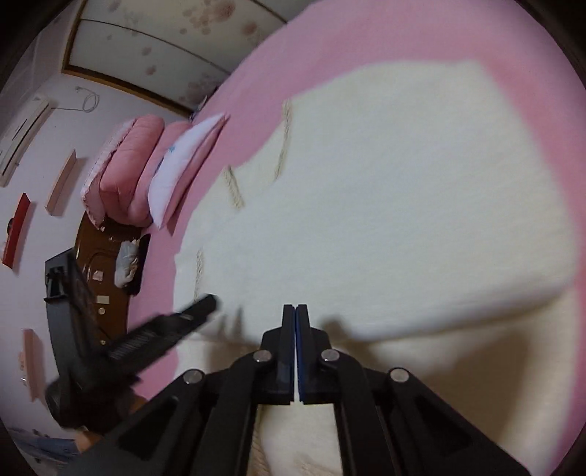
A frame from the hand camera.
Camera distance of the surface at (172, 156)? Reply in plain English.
It's roughly 60.5 cm from the lens.

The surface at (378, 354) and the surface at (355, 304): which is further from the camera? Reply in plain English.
The surface at (355, 304), I'd say.

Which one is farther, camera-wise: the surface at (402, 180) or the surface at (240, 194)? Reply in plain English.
the surface at (240, 194)

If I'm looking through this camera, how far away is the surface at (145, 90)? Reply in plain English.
I'd say 142.4 cm.

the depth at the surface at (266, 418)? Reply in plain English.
Somewhere near 18.4 cm.

